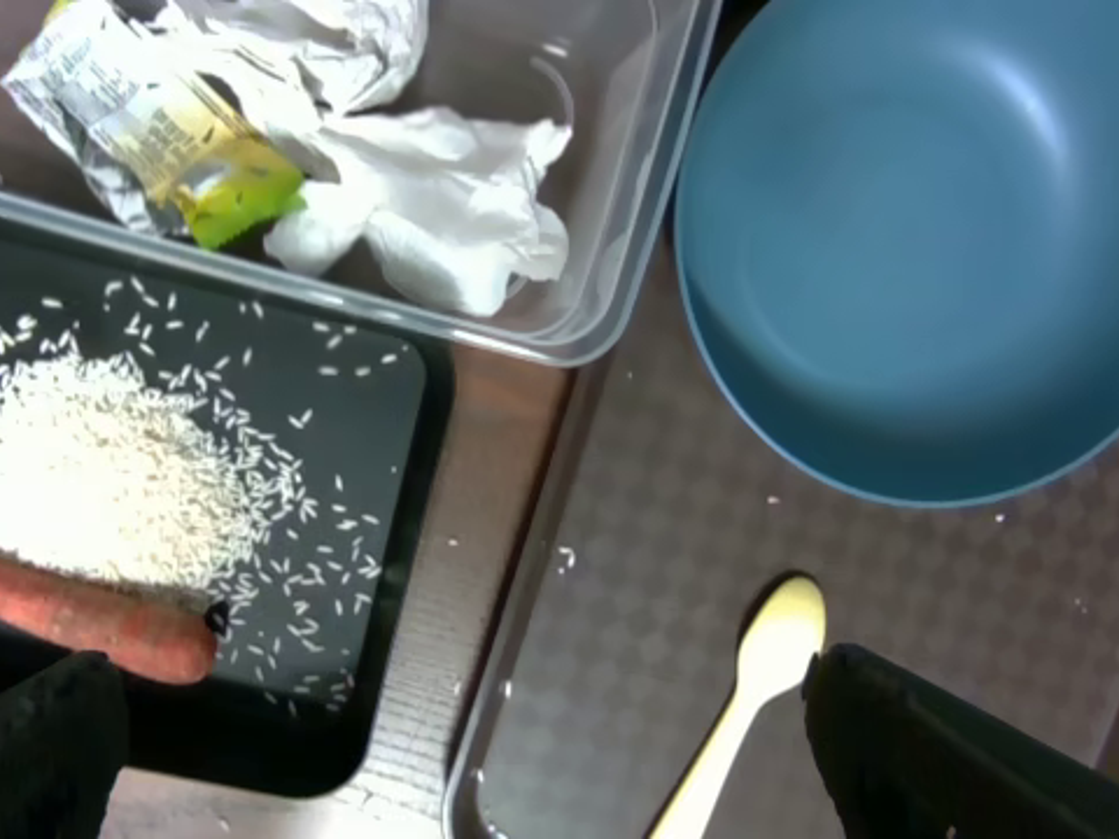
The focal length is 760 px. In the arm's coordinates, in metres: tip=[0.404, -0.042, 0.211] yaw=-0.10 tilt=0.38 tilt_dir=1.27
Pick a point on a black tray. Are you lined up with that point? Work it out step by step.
Black tray: at (406, 467)
Going straight down, the gripper lands at: (415, 459)
Offset right in the image ≈ -0.004 m
Offset up in the image ≈ -0.003 m
Image right, in the arm's axes = (cos(yaw), sin(yaw)) = (cos(-0.10), sin(-0.10)) = (0.995, -0.100)
Image up, in the arm's axes = (-sin(yaw), cos(yaw)) = (0.100, 0.995)
Move = offset right · image right + offset up · image up = -0.004 · (0.995, -0.100) + (-0.003) · (0.100, 0.995) = (-0.004, -0.003) m
Target = tip + move = (0.404, -0.042) + (-0.004, -0.003) = (0.400, -0.045) m
Length of the move = √((-0.004)² + (-0.003)²) = 0.005 m
Lined up (within 0.02 m)? 0.005 < 0.02, so yes
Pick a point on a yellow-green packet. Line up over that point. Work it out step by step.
Yellow-green packet: at (213, 173)
Going straight down, the gripper lands at: (415, 459)
Offset right in the image ≈ -0.072 m
Offset up in the image ≈ 0.105 m
Image right, in the arm's axes = (cos(yaw), sin(yaw)) = (cos(-0.10), sin(-0.10)) = (0.995, -0.100)
Image up, in the arm's axes = (-sin(yaw), cos(yaw)) = (0.100, 0.995)
Move = offset right · image right + offset up · image up = -0.072 · (0.995, -0.100) + 0.105 · (0.100, 0.995) = (-0.061, 0.112) m
Target = tip + move = (0.404, -0.042) + (-0.061, 0.112) = (0.343, 0.070) m
Length of the move = √((-0.061)² + 0.112²) = 0.128 m
Lined up before the move (within 0.02 m)? 0.128 ≥ 0.02, so no
